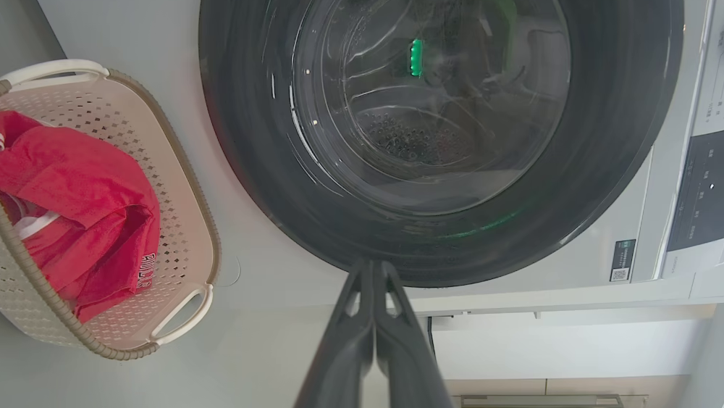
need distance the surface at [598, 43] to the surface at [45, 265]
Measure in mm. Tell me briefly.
About 557 millimeters.
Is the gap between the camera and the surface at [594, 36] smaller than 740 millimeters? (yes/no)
Yes
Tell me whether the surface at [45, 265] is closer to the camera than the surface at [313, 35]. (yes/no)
Yes
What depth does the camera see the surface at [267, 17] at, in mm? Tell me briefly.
Around 376 millimeters.
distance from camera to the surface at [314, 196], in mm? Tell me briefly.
Roughly 455 millimeters from the viewpoint.
